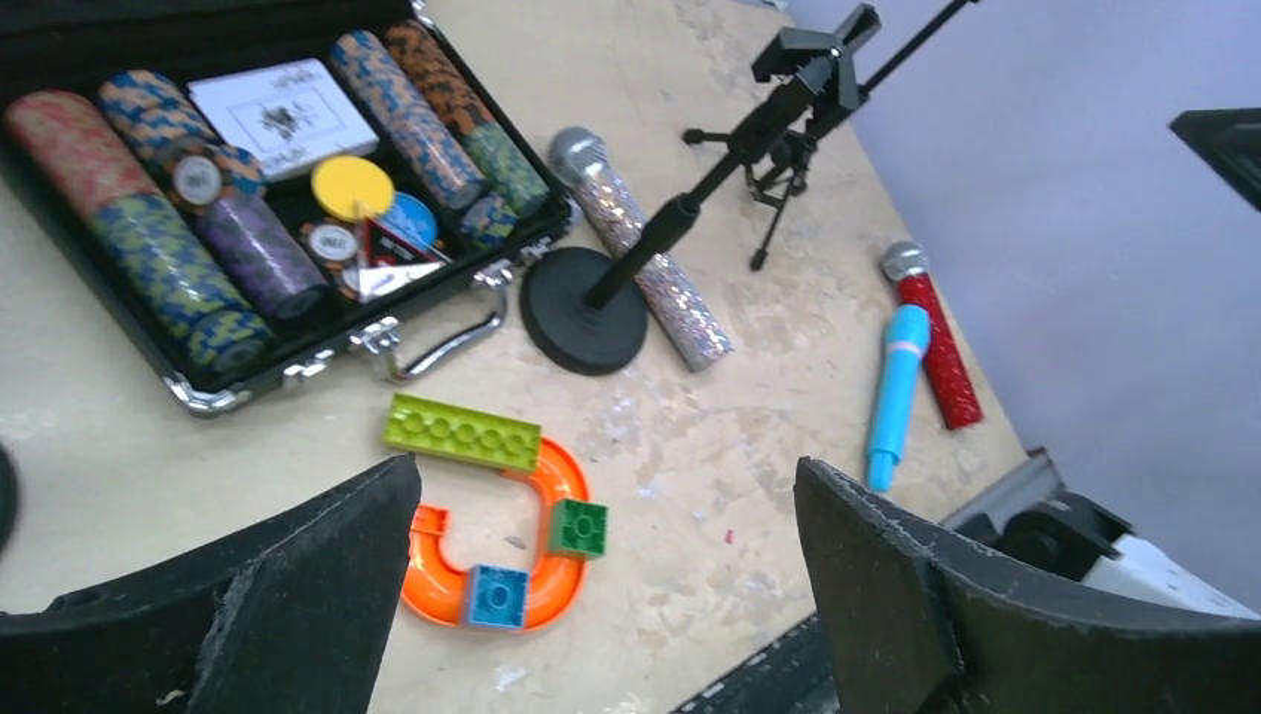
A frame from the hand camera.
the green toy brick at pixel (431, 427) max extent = 0.097 m
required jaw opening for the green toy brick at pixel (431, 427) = 0.033 m
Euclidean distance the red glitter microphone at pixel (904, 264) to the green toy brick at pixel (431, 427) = 0.594 m
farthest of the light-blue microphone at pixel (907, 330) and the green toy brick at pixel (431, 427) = the light-blue microphone
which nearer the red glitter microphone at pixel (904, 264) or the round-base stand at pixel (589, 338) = the round-base stand
